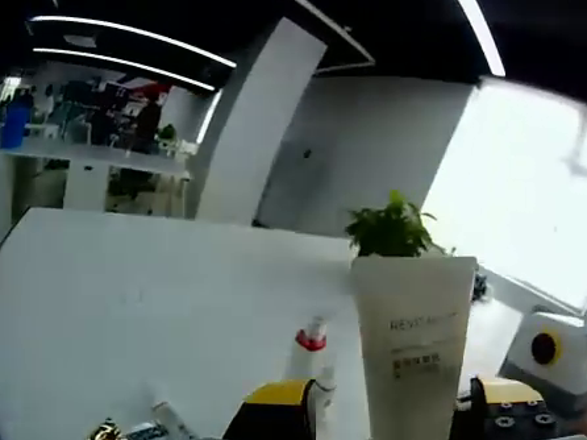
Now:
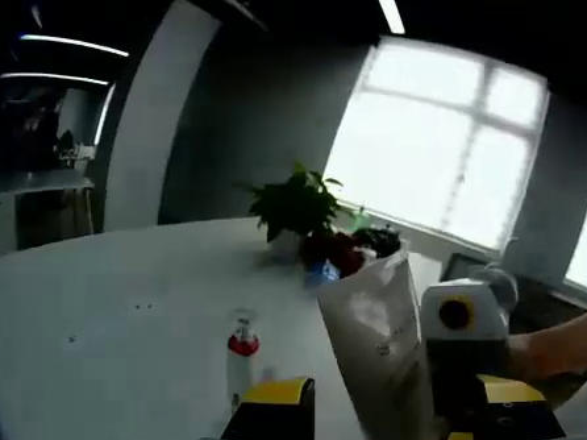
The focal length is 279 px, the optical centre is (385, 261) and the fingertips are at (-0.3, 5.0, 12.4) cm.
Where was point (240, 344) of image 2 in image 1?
[307, 339]
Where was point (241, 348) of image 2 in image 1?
[307, 343]
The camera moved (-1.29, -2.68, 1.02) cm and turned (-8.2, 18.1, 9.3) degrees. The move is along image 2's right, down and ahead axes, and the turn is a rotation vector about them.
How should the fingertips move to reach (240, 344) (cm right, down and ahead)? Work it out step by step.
Match in image 1: (307, 339)
Lens distortion: too large to triangulate
Estimated depth: about 30.8 cm
Right of the camera: about -18.5 cm
Down from the camera: about 10.5 cm
From the fingertips = (right, down, depth) - fingertips = (-18.5, 10.5, 30.8) - (-0.3, 5.0, 12.4) = (-18.2, 5.5, 18.4) cm
Would closing now pinch that exact spot? no
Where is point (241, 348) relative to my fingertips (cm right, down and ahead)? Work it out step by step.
Match in image 1: (307, 343)
Lens distortion: too large to triangulate
Estimated depth: about 30.7 cm
Right of the camera: about -18.3 cm
Down from the camera: about 11.0 cm
From the fingertips = (right, down, depth) - fingertips = (-18.3, 11.0, 30.7) - (-0.3, 5.0, 12.4) = (-18.0, 6.0, 18.3) cm
Would closing now pinch that exact spot? no
